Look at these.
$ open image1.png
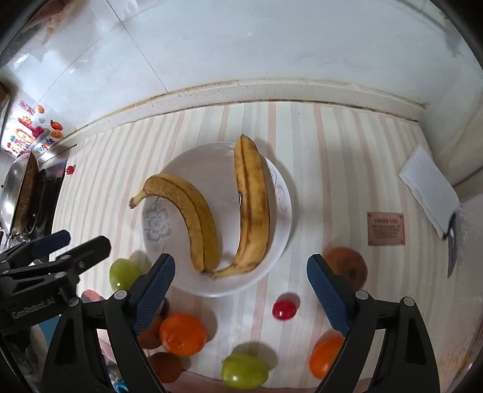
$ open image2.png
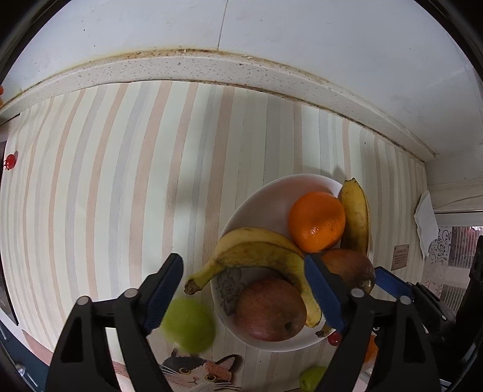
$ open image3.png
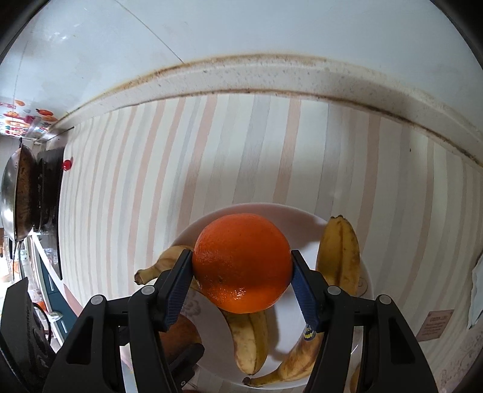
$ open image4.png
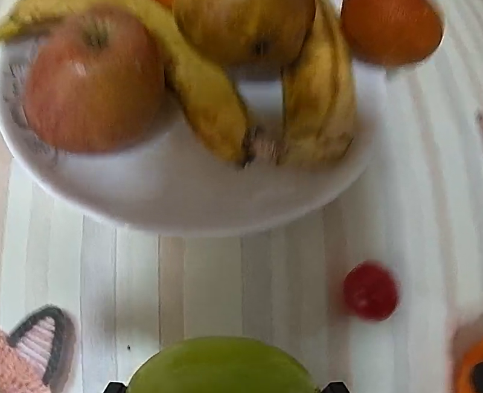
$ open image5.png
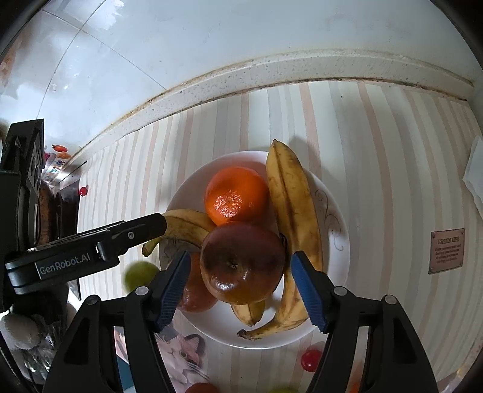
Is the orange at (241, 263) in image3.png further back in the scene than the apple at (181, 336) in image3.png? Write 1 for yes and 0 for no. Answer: 0
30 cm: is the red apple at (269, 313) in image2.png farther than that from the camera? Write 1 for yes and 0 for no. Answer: 0
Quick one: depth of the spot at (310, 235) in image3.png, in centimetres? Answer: ~13.3 cm
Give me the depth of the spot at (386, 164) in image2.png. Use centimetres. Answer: ~25.0 cm
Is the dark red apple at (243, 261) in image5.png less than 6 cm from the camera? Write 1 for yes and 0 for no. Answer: 0
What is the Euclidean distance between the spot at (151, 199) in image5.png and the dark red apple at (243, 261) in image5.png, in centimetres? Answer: ~22.0 cm
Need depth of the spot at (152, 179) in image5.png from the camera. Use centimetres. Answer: ~27.6 cm
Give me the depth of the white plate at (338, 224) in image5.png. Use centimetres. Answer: ~14.3 cm
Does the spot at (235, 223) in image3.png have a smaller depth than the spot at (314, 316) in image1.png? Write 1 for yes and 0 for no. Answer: 1
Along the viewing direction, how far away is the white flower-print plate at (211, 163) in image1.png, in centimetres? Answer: ~27.0 cm
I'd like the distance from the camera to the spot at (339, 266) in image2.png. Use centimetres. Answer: ~12.7 cm
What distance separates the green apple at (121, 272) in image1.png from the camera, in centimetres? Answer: ~21.5 cm
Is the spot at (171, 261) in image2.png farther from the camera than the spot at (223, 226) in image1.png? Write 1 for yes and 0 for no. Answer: 0
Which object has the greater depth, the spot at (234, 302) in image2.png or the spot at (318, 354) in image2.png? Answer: the spot at (318, 354) in image2.png
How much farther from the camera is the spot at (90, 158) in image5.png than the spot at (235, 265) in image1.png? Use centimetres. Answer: 22.4 cm
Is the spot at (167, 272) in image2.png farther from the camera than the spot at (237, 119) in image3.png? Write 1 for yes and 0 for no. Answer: 0
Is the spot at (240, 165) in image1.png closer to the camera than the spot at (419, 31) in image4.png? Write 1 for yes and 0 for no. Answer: 0
